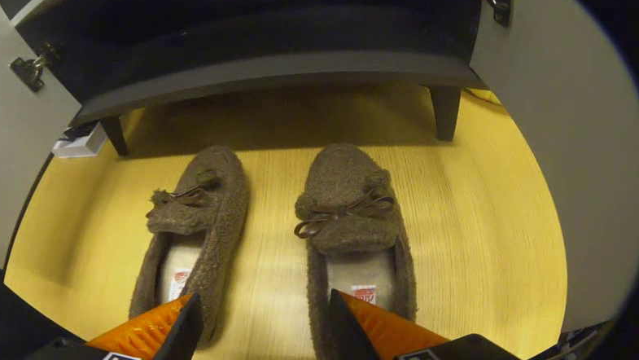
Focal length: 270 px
closer one (the point at (390,101), the cabinet at (262,53)) = cabinet at (262,53)
the point at (382,120) rearward offset from the point at (264,246) (cm) = 9
range the point at (382,120) to the cabinet at (262,53) (cm) = 18
dist the point at (264,246) to the point at (422,209) (cm) = 17
